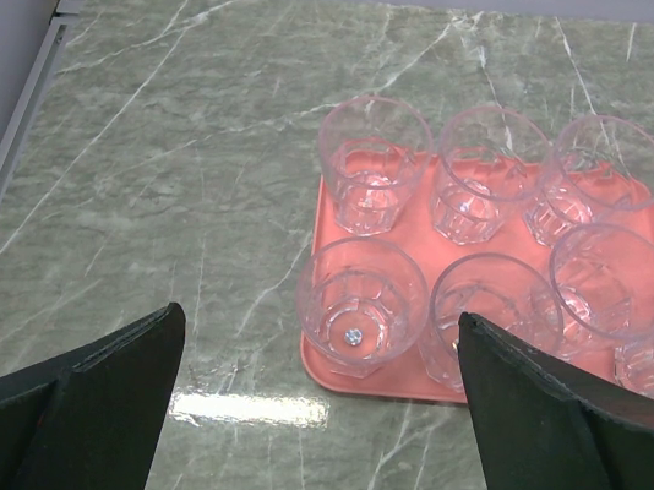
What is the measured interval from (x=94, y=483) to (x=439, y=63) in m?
0.512

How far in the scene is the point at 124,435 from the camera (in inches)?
4.29

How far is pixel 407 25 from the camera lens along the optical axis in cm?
54.0

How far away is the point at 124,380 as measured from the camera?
110 mm

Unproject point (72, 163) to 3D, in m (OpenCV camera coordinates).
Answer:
(-0.235, -0.075, 0.450)

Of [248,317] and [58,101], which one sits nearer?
[248,317]

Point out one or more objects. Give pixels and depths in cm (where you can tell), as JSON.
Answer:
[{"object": "metal rail", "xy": [4, 175], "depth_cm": 45.9}, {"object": "tray", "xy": [382, 380], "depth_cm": 36.1}, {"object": "glasses", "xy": [363, 300]}]

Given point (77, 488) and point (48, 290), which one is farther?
point (48, 290)

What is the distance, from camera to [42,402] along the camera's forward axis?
0.080 m

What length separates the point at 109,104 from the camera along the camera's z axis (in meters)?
0.482

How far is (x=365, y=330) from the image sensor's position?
37.9 cm

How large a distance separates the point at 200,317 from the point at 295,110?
225 mm

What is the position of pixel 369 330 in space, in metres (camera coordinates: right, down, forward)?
(0.034, 0.068, 0.379)

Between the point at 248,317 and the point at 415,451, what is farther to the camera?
the point at 248,317

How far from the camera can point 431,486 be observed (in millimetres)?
331

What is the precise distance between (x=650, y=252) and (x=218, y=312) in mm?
377

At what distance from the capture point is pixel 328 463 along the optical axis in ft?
1.107

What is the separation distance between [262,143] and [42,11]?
33.0 cm
